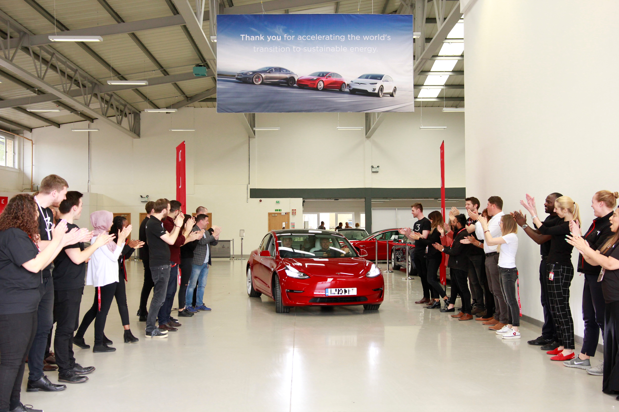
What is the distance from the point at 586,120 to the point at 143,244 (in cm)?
539

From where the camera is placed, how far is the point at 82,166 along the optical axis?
20.6 meters

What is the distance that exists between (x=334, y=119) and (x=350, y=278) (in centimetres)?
1566

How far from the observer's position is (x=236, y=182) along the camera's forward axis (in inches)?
818

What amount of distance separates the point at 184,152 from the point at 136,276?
14.0 feet

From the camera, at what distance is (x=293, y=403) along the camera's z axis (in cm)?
320

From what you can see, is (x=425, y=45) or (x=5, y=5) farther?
(x=425, y=45)

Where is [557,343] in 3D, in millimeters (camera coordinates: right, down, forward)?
(2613, 1446, 4652)

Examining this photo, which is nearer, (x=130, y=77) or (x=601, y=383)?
(x=601, y=383)

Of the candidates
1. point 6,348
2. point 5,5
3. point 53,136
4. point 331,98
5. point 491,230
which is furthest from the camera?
point 53,136

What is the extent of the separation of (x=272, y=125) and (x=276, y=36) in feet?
44.5

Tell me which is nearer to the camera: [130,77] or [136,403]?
[136,403]

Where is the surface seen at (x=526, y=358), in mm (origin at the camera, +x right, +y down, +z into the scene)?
(2131, 1500, 4344)

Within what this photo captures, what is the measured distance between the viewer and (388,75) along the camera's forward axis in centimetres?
748

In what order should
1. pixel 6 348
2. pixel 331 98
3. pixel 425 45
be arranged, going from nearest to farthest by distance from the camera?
pixel 6 348, pixel 331 98, pixel 425 45

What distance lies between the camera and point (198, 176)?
20.8 metres

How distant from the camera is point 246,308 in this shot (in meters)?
7.18

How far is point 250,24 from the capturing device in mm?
7449

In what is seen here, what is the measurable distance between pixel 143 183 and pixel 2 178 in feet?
18.3

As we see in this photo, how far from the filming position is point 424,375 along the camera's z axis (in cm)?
381

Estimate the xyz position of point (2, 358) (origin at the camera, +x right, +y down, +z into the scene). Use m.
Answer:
(-1.94, 0.97, 2.80)

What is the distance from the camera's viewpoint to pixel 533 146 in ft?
18.9

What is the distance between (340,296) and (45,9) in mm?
10028
